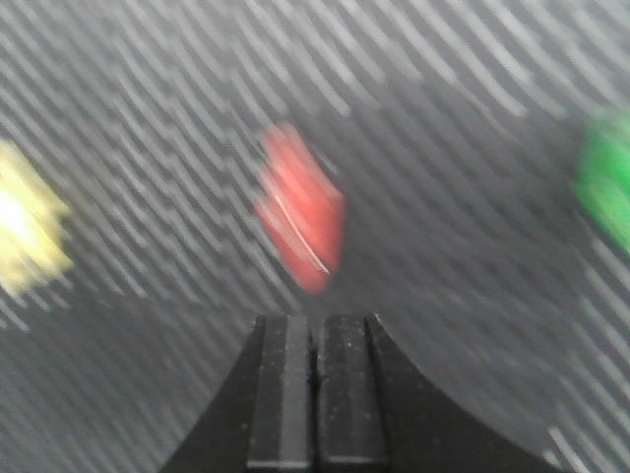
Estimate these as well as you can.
The estimated depth of the small all-red plastic toggle switch from the camera is 271 millimeters.
The breadth of the small all-red plastic toggle switch is about 49 millimeters.
The longest side of the small all-red plastic toggle switch is approximately 84 millimeters.
